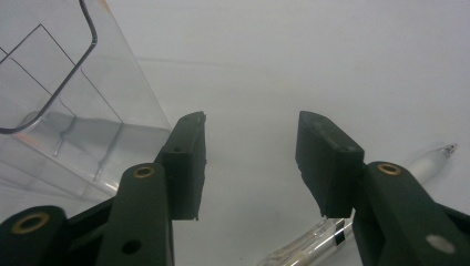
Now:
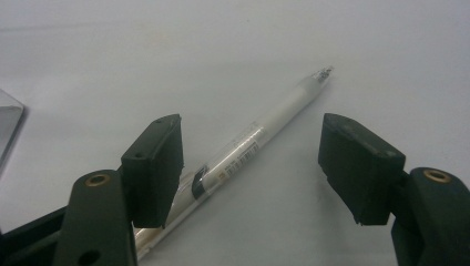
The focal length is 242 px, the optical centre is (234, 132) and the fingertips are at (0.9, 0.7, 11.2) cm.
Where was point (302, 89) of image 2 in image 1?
[429, 160]
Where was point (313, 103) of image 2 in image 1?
[435, 174]
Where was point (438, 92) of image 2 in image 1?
out of view
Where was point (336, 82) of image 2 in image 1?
[457, 158]
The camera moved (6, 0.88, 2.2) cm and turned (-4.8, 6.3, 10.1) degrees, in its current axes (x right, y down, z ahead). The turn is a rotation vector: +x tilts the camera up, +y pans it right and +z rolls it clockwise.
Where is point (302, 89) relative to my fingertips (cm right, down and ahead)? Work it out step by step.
In image 1: (429, 160)
Lens distortion: small
Without the rotation = (429, 160) rotated by (4.8, -6.3, -10.1) degrees = (389, 109)
Parallax in x = 389 - 302 = 87 px
Pixels from centre = 389 - 234 = 155 px
Depth = (focal length × move right - pixels from centre × move ahead) / parallax = (242 × 6 - 155 × 2.2) / 87 = (1452 - 341) / 87 = 1111 / 87 = 12.8 cm
Right of the camera = (x - centre x) × depth / focal length = (302 - 234) × 12.8 / 242 = 3.6 cm
Down from the camera = (y - centre y) × depth / focal length = (89 - 132) × 12.8 / 242 = -2.3 cm
Offset = (right, down, depth) - fingertips = (3.6, -2.3, 12.8) - (0.9, 0.7, 11.2) = (2.7, -3.0, 1.6) cm
Is that point where the fingertips would close? no
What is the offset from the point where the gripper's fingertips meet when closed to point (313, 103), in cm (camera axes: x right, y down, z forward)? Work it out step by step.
In image 1: (435, 174)
Lens distortion: small
Without the rotation = (435, 174) rotated by (4.8, -6.3, -10.1) degrees = (395, 120)
Parallax in x = 395 - 313 = 82 px
Pixels from centre = 395 - 234 = 161 px
Depth = (focal length × move right - pixels from centre × move ahead) / parallax = (242 × 6 - 161 × 2.2) / 82 = (1452 - 354.2) / 82 = 1097.8 / 82 = 13.4 cm
Right of the camera = (x - centre x) × depth / focal length = (313 - 234) × 13.4 / 242 = 4.4 cm
Down from the camera = (y - centre y) × depth / focal length = (103 - 132) × 13.4 / 242 = -1.6 cm
Offset = (right, down, depth) - fingertips = (4.4, -1.6, 13.4) - (0.9, 0.7, 11.2) = (3.5, -2.3, 2.2) cm
Is that point where the fingertips would close? no
